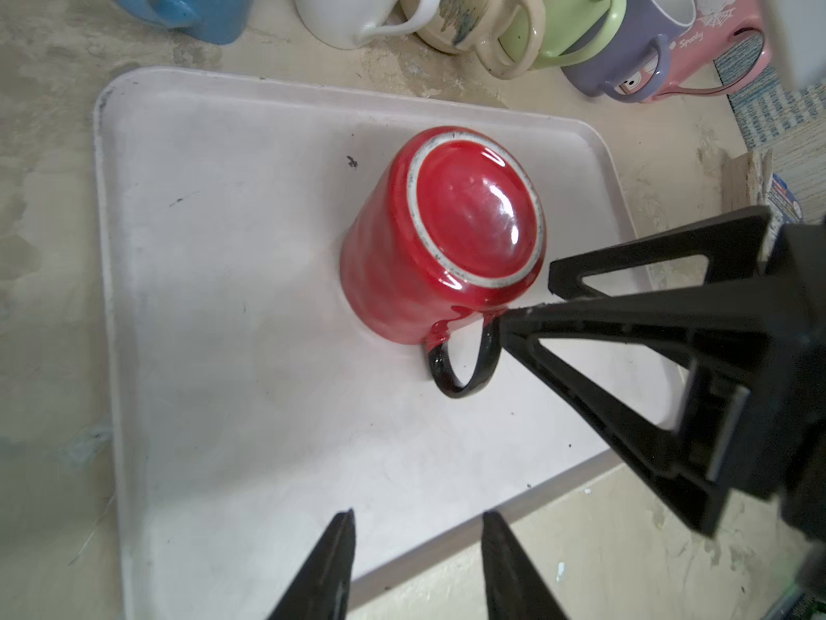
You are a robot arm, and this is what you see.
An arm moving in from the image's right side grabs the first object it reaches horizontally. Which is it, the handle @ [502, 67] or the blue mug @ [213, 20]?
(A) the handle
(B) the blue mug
A
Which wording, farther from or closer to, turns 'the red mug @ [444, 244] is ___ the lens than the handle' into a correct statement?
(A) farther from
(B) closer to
B
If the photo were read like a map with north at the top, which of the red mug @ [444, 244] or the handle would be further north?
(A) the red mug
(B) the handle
B
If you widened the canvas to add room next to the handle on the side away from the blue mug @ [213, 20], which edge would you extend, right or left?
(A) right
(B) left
A
